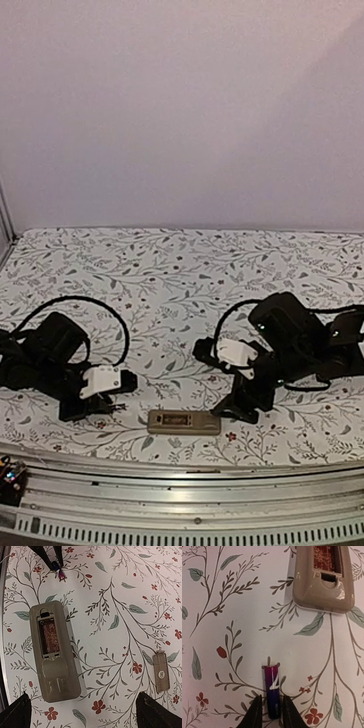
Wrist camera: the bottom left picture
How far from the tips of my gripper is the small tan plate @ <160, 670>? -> The separation between the fingertips and the small tan plate @ <160, 670> measures 13.4 centimetres.
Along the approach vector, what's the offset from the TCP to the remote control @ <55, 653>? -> Depth-wise, along the approach, the remote control @ <55, 653> lies in front of the fingers by 6.9 centimetres.
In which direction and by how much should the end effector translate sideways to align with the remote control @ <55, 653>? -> Lining my fingers up with the remote control @ <55, 653> takes a sideways move of 3.2 centimetres left.
